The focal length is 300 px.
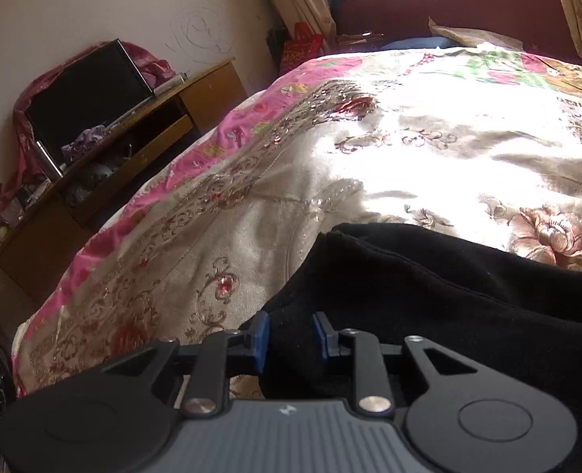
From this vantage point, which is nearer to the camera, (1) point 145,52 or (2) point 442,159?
(2) point 442,159

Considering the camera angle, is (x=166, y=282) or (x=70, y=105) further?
(x=70, y=105)

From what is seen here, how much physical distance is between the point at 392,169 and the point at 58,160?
1.317 metres

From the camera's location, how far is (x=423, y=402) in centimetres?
5.4

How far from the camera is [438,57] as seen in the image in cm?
71.3

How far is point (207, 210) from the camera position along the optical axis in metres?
0.505

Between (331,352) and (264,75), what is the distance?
2.342 meters

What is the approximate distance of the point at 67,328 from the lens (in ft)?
1.395

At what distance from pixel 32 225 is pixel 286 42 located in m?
1.997

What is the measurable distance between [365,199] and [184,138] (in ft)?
3.398

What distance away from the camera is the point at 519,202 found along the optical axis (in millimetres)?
271

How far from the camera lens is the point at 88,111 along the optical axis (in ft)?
3.501

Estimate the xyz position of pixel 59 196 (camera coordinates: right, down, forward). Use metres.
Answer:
(-0.855, -0.161, 0.845)

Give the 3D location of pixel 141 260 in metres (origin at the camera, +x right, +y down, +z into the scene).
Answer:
(-0.260, 0.039, 0.471)

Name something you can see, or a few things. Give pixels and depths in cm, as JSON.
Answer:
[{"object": "dark screen", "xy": [83, 96], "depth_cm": 102.9}, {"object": "wooden side cabinet", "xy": [104, 156], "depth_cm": 99.2}, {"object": "pants", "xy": [450, 299], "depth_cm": 18.0}]

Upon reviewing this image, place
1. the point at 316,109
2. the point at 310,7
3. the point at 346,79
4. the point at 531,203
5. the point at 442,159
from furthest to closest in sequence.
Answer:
the point at 310,7
the point at 346,79
the point at 316,109
the point at 442,159
the point at 531,203

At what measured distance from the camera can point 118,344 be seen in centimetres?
35.3

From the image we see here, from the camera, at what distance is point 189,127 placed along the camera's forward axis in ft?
3.794
